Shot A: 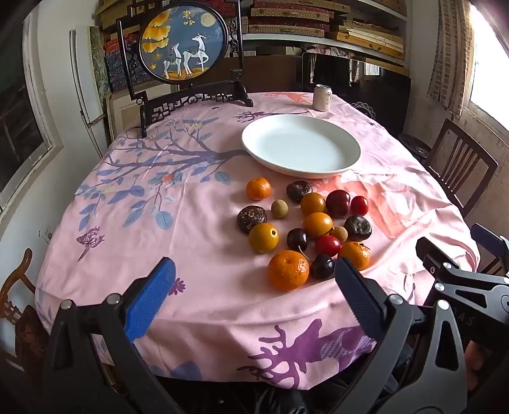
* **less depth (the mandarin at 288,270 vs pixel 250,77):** The mandarin at 288,270
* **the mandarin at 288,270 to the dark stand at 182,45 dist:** 26.4 inches
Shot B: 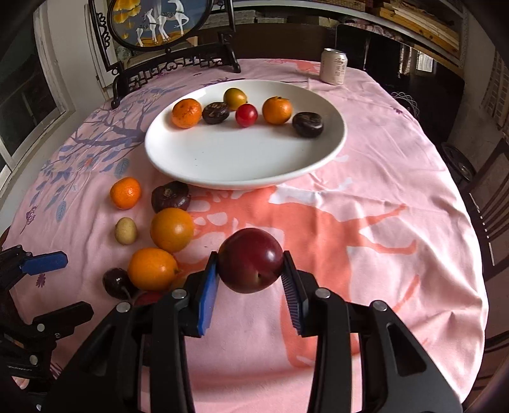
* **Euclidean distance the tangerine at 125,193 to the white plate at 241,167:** 5.0 inches
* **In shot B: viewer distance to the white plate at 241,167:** 8.0 inches
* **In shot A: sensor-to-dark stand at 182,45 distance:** 17.3 inches
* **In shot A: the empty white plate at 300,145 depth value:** 16.3 inches
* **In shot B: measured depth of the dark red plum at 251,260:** 4.0 inches
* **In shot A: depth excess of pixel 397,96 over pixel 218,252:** 32.9 inches
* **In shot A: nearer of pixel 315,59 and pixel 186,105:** Pixel 186,105
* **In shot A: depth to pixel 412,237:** 9.0 inches
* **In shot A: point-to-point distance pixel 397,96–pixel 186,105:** 60.6 inches
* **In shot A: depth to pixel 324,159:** 14.8 inches
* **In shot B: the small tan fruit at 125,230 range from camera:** 6.0 inches
